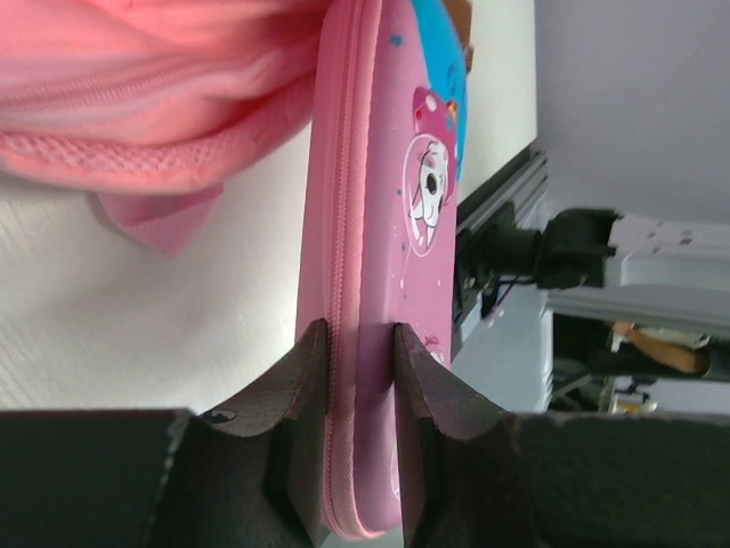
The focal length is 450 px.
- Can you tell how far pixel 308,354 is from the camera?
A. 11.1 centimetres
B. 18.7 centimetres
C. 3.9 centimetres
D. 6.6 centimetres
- A
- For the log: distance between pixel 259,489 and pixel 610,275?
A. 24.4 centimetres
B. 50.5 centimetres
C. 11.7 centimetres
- B
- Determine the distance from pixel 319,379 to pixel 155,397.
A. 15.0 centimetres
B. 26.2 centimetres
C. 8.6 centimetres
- A
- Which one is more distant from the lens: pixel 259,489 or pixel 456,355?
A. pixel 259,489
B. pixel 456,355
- B
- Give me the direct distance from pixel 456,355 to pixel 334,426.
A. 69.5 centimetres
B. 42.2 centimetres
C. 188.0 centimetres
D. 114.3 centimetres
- B
